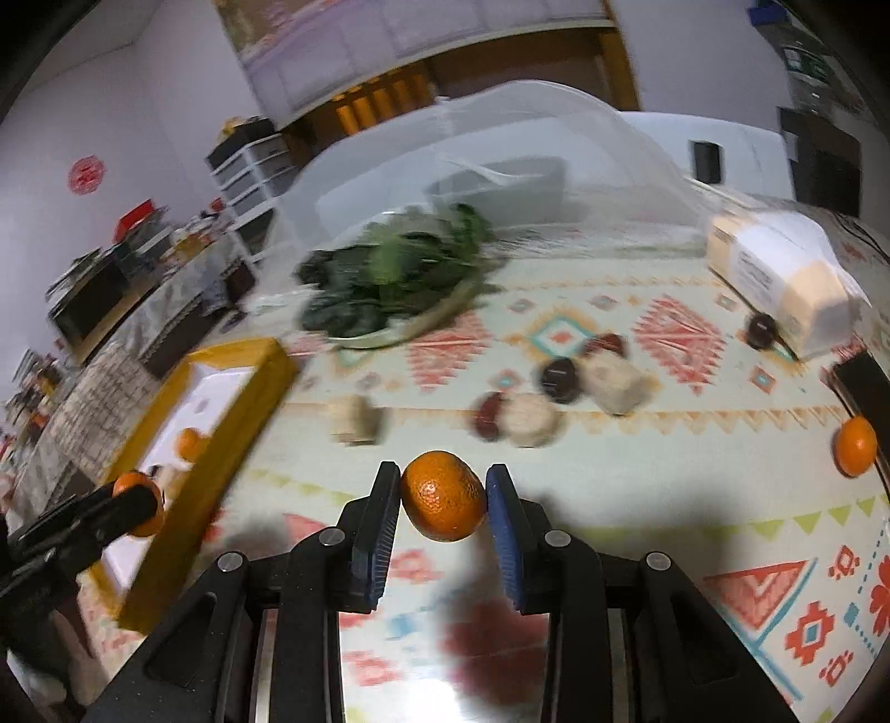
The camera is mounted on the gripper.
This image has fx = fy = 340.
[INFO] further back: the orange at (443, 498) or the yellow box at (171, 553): The yellow box.
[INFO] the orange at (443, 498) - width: 2.7 centimetres.
